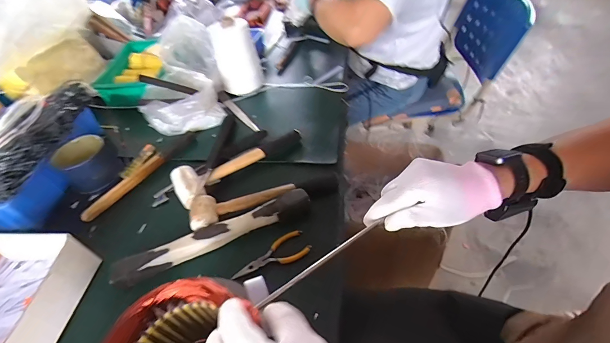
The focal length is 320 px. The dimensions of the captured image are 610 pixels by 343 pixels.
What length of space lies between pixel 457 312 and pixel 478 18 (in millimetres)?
1245

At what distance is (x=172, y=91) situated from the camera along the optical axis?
0.738m

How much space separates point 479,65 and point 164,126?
4.155 feet

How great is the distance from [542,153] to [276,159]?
1.396 ft

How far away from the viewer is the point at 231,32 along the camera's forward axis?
73.9 cm

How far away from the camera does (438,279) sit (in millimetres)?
1213

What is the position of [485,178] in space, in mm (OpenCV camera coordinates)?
(200, 8, 351)

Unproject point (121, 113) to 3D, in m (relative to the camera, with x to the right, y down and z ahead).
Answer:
(-0.521, -0.164, 0.898)

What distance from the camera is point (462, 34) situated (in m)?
1.375

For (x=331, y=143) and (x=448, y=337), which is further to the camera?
(x=331, y=143)

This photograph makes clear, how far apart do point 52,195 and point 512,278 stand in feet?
4.748

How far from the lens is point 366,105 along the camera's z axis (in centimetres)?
116.6

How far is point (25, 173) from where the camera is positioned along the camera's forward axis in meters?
0.567

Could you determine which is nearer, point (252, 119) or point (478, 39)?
point (252, 119)

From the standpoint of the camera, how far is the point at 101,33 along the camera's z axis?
0.935 m

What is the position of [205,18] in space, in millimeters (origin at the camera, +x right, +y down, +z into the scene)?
(-305, -466, 966)

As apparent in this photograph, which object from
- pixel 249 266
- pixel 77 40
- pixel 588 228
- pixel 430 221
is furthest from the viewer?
pixel 588 228

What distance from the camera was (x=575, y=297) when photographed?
3.692 ft

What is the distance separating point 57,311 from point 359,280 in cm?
66.2

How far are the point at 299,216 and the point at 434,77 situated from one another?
89.5cm

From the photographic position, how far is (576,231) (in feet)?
4.309

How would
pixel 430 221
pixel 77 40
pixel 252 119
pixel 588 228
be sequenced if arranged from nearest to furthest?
1. pixel 430 221
2. pixel 252 119
3. pixel 77 40
4. pixel 588 228

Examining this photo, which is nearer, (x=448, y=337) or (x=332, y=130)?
(x=448, y=337)
